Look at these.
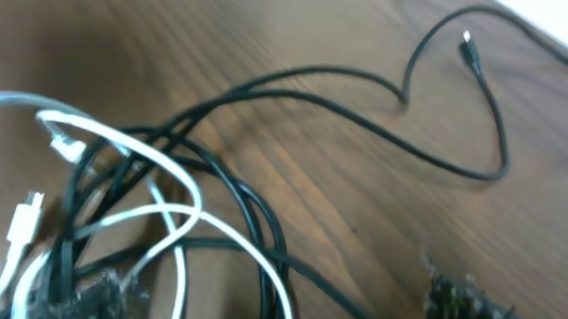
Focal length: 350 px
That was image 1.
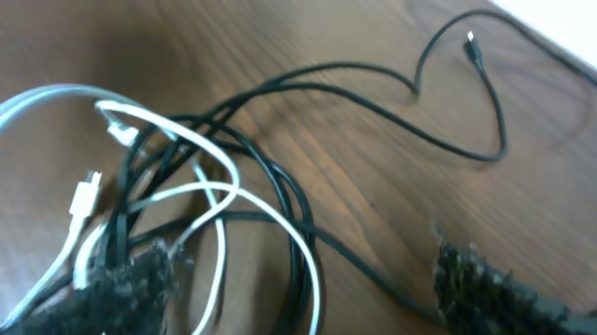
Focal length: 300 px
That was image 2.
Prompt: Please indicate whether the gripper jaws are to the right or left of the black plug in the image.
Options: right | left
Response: left

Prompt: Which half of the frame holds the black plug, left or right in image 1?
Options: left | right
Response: right

